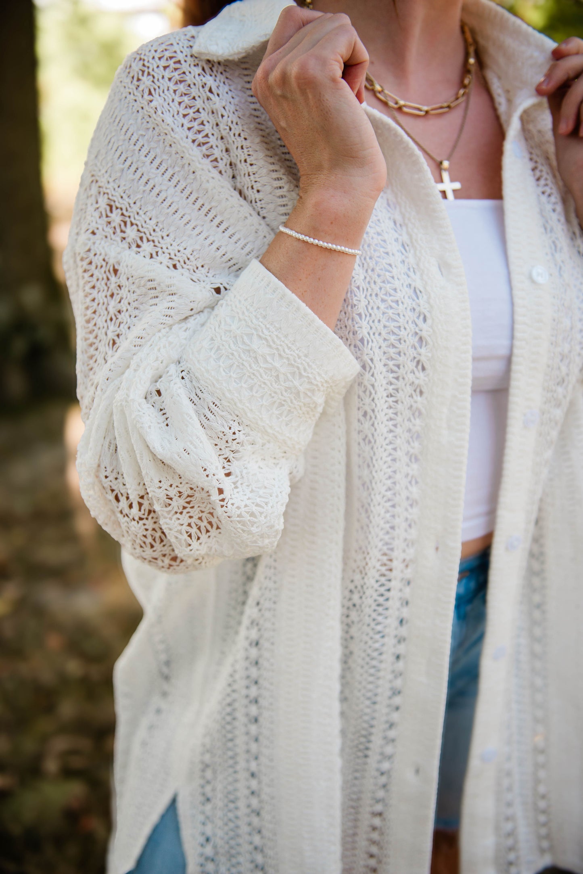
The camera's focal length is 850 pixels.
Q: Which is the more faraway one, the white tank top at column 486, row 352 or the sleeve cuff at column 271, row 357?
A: the white tank top
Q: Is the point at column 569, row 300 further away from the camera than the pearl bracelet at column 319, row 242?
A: yes
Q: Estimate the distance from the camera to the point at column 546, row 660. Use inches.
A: 30.4 inches
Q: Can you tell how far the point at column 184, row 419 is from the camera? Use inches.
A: 22.1 inches
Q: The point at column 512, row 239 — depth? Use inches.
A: 26.3 inches
